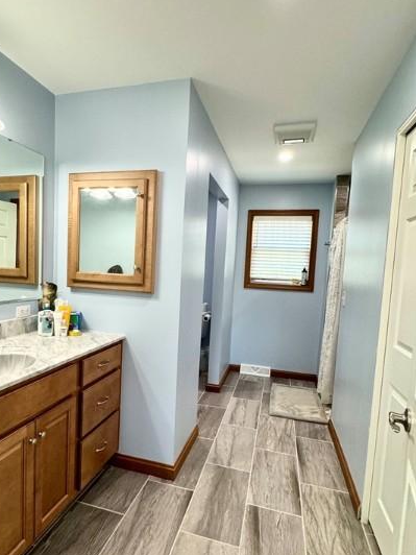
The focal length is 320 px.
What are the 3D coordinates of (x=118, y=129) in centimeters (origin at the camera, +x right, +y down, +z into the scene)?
(-59, -95, 208)

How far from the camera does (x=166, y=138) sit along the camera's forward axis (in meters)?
2.00

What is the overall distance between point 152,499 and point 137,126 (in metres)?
2.30

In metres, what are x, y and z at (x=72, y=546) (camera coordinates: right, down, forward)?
(-0.67, 1.32, 1.45)

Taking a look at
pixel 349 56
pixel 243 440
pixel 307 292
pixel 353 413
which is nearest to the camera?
pixel 349 56

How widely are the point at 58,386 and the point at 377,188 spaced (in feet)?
6.97

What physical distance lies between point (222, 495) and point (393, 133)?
7.55ft

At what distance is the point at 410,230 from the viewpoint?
5.33ft

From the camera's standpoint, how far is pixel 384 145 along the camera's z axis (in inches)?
78.2

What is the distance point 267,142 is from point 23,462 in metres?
2.87

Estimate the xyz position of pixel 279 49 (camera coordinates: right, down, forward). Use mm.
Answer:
(354, -1153, 1723)

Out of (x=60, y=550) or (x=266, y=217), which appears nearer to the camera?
(x=60, y=550)

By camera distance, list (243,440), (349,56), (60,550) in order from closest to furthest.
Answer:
(60,550) < (349,56) < (243,440)

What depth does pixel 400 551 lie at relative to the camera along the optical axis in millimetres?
955

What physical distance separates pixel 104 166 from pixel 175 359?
135 cm

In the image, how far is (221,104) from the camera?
229 centimetres

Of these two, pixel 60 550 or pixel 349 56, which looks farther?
pixel 349 56

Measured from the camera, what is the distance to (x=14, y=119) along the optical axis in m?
1.88

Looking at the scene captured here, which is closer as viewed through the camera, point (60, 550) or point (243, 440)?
point (60, 550)

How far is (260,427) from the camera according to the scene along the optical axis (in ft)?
9.35

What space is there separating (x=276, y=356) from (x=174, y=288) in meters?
2.72

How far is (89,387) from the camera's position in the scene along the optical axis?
1712 mm

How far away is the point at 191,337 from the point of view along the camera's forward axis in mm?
2340
